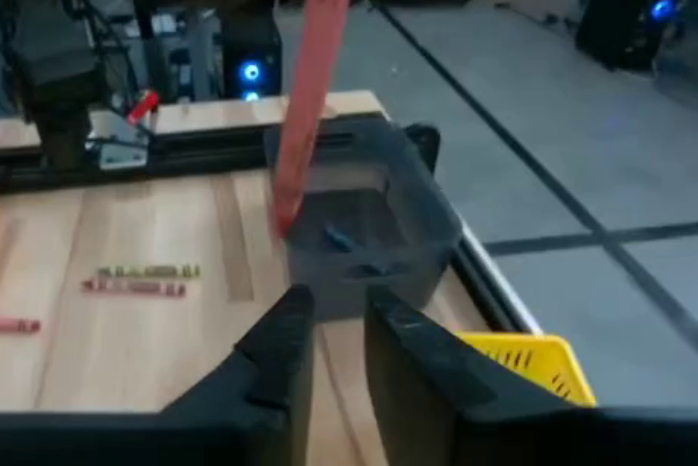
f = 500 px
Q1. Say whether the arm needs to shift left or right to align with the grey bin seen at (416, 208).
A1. right

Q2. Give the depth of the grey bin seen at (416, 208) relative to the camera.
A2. 47.8 centimetres

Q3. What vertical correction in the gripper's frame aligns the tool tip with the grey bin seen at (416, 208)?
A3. 9.4 centimetres down

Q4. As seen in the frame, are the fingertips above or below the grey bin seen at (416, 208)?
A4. below

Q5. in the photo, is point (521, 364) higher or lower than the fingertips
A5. lower

